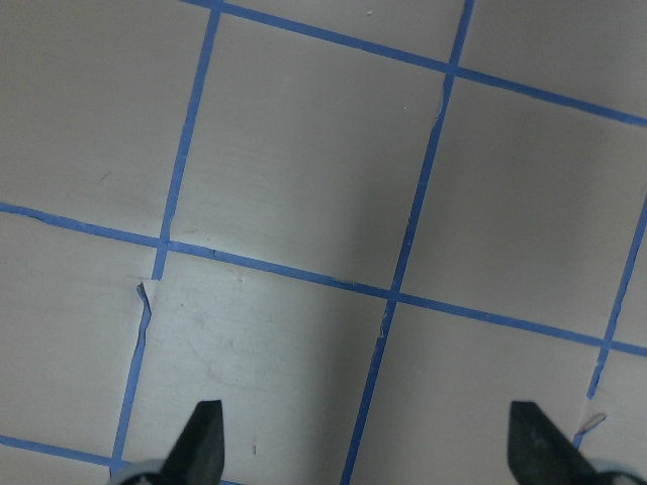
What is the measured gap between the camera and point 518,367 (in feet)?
1.667

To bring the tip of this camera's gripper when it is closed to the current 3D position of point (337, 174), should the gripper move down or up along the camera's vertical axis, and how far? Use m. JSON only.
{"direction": "up", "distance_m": 0.129}

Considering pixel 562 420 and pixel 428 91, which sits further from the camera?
pixel 562 420

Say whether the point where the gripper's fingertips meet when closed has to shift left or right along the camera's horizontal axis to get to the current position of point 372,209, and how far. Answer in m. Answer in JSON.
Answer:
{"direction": "right", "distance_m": 0.035}

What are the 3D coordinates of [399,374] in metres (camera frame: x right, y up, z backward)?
(0.079, -0.139, -0.502)

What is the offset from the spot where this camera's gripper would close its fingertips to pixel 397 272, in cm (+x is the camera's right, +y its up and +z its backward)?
(6.3, 2.8, -33.2)

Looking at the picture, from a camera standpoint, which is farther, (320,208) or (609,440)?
(609,440)

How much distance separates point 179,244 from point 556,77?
42.4 centimetres

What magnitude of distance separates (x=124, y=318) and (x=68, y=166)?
0.534 ft

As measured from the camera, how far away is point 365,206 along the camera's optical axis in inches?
19.04

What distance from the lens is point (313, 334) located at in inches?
19.41

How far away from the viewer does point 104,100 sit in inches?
18.15

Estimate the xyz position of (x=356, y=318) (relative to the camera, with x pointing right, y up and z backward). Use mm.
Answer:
(32, -78, -494)

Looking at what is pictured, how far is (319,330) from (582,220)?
0.993ft

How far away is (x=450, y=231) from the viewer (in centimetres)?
49.1

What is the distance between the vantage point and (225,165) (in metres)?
0.473

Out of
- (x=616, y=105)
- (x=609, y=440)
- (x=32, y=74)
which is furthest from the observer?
(x=609, y=440)

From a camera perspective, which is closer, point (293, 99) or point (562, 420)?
point (293, 99)

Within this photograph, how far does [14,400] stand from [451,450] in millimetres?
464

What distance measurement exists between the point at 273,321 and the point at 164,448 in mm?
178

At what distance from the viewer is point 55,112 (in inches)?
18.09

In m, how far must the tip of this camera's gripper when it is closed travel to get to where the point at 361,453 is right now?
0.387

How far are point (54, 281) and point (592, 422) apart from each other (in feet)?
1.953

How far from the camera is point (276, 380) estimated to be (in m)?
0.495

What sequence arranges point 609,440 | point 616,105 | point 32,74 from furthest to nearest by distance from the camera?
point 609,440
point 616,105
point 32,74

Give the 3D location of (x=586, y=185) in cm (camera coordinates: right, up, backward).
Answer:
(27.5, 6.2, -49.5)

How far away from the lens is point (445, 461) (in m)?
0.513
